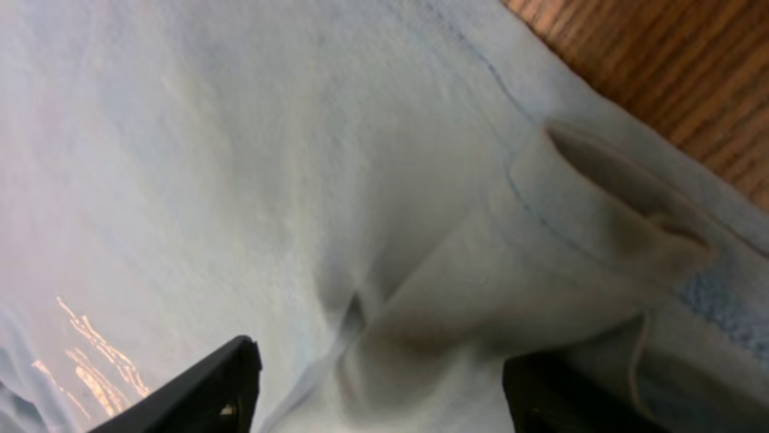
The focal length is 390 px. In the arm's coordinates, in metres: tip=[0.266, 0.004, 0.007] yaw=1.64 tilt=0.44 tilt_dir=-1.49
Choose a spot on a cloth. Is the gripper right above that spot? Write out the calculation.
Cloth: at (284, 161)
Spot straight below the gripper: (403, 322)
Error right in the image ≈ -0.039 m
Error up in the image ≈ 0.039 m
Image right, in the arm's axes = (cos(yaw), sin(yaw)) = (cos(1.64), sin(1.64)) = (-0.069, 0.998)
Image up, in the arm's axes = (-sin(yaw), cos(yaw)) = (-0.998, -0.069)
Move = error right × image right + error up × image up = -0.039 × (-0.069, 0.998) + 0.039 × (-0.998, -0.069) = (-0.036, -0.042) m
New position = tip + move = (0.266, 0.004) + (-0.036, -0.042) = (0.230, -0.038) m
Length of the move = √((-0.036)² + (-0.042)²) = 0.055 m
Lined up (within 0.02 m)? 0.055 ≥ 0.02, so no
